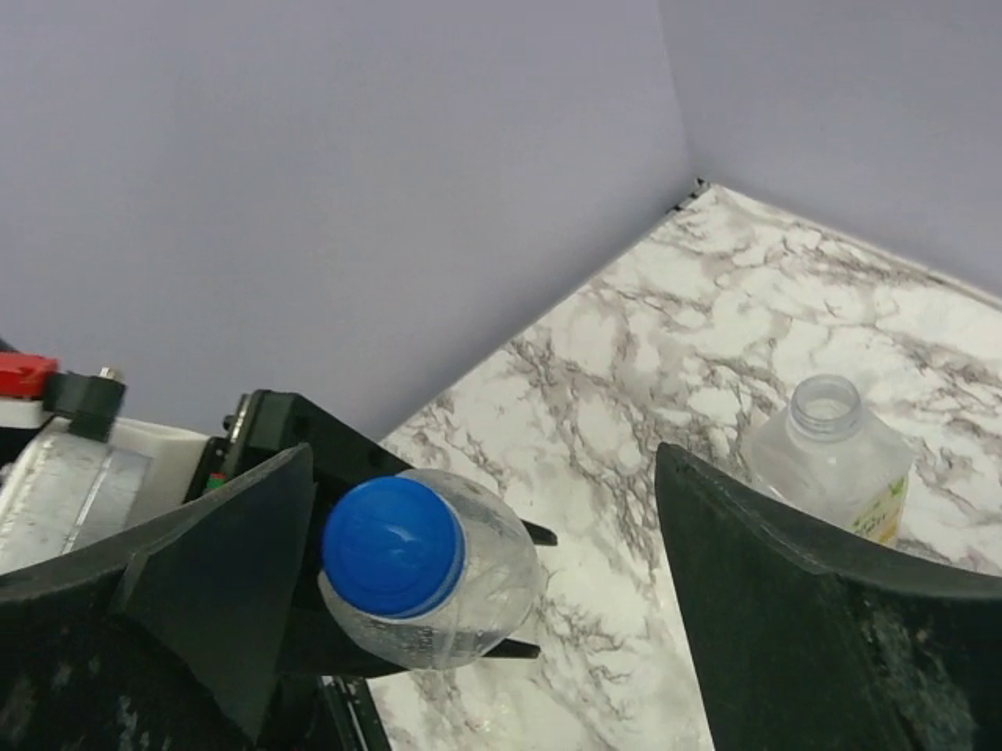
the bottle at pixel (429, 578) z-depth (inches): 5.3
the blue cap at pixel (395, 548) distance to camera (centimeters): 13.1
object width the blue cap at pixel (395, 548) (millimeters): 31
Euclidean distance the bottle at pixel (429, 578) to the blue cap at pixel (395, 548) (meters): 0.010
